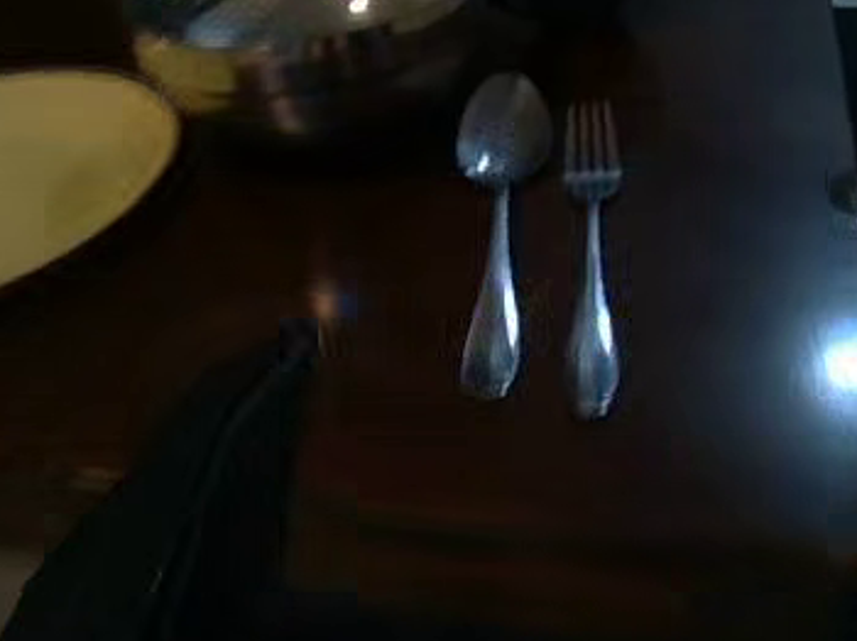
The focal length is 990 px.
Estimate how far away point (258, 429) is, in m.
0.09
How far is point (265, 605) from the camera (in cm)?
8.6
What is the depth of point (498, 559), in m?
0.29
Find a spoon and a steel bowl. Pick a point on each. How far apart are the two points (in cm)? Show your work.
Spoon: pixel (505, 123), depth ≈ 43.6 cm
Steel bowl: pixel (331, 45), depth ≈ 40.5 cm
Difference across the image ≈ 7.7 cm
Depth difference = 43.6 − 40.5 = 3.1 cm
Straight-line distance = √(difference across the image² + depth difference²) = √(7.7² + 3.1²) = 8.3 cm
